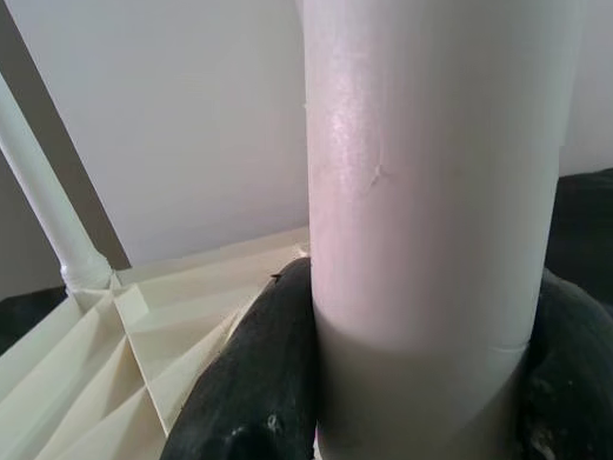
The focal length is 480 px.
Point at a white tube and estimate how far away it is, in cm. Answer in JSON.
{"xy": [439, 58], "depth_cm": 5.4}
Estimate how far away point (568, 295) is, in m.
0.071
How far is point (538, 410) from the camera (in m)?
0.064
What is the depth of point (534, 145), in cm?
5.9
